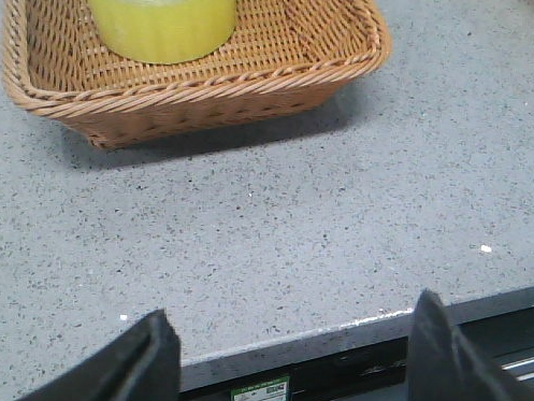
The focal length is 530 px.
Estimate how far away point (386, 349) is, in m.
0.364
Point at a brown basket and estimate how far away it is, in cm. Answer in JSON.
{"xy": [293, 51], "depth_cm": 42.4}
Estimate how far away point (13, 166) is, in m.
0.359
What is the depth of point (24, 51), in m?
0.323
